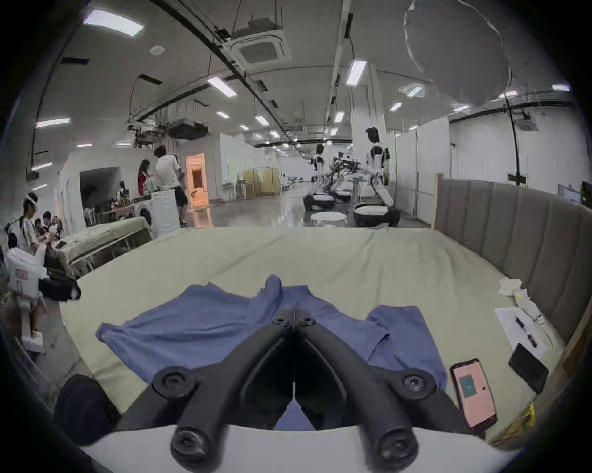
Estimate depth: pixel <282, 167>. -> roughly 755.5 cm
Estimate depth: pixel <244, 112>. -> roughly 642.3 cm
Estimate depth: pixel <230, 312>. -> roughly 38.5 cm
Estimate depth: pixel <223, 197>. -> roughly 683.6 cm
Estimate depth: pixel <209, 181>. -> roughly 670.3 cm
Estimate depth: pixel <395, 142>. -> roughly 329.7 cm
